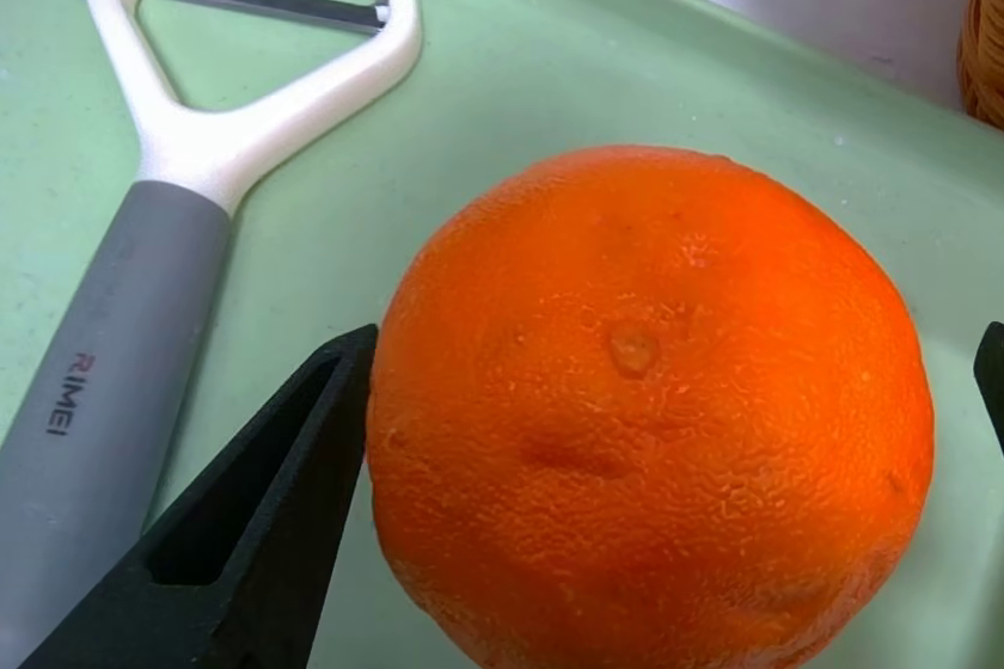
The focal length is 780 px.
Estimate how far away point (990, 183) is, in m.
0.159
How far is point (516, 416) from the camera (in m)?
0.076
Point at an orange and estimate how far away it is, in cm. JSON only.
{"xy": [649, 427], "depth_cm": 7.4}
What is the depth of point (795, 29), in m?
0.177
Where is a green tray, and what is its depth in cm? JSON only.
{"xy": [581, 56], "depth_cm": 16.6}
